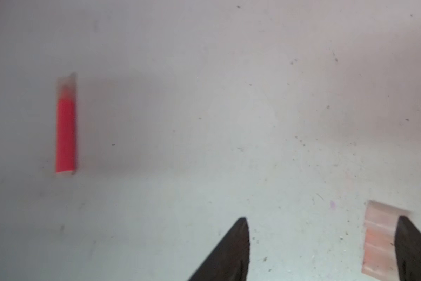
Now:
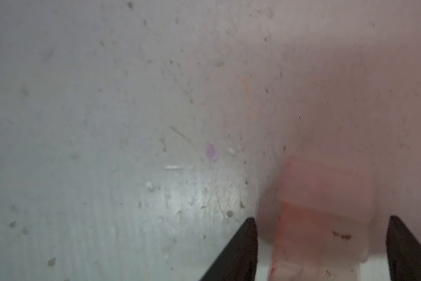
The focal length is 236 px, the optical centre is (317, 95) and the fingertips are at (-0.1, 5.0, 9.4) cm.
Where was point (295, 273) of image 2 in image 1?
[375, 268]
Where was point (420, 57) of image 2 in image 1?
out of view
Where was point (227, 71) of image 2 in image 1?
[339, 168]
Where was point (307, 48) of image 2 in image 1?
[371, 157]
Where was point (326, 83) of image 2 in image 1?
[381, 172]
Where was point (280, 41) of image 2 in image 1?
[359, 154]
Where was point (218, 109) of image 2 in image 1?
[335, 185]
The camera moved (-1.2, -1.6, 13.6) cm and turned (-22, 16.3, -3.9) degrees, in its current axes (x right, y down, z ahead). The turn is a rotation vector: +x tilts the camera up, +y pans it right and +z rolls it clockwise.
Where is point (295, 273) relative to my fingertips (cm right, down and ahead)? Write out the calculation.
Same point in image 1: (375, 268)
Lens distortion: small
With the camera's turn undone = (375, 268) rotated by (22, -16.3, 3.9) degrees = (295, 153)
Disparity in y = 153 - 273 = -120 px
Pixels from centre = 153 - 95 = 58 px
Depth = (focal length * move down - pixels from centre * move ahead) / disparity = (236 * (-1.6) - 58 * 13.6) / (-120) = (-377.6 - 788.8) / (-120) = -1166.4 / (-120) = 9.7 cm
Right of the camera ~ -0.9 cm
Down from the camera ~ 6.9 cm
From the fingertips = (right, down, depth) - fingertips = (-0.9, 6.9, 9.7) - (-0.1, 5.0, 9.4) = (-0.8, 1.9, 0.3) cm
Between the fingers? maybe
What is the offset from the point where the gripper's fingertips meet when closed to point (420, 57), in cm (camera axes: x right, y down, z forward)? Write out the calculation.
Same point in image 1: out of view, so can't triangulate
Estimated depth ~ 9.4 cm
Right of the camera = (x - centre x) * depth / focal length = (420 - 317) * 9.4 / 236 = 4.1 cm
Down from the camera = (y - centre y) * depth / focal length = (57 - 95) * 9.4 / 236 = -1.5 cm
From the fingertips = (right, down, depth) - fingertips = (4.1, -1.5, 9.4) - (-0.1, 5.0, 9.4) = (4.2, -6.5, 0.0) cm
Between the fingers? no
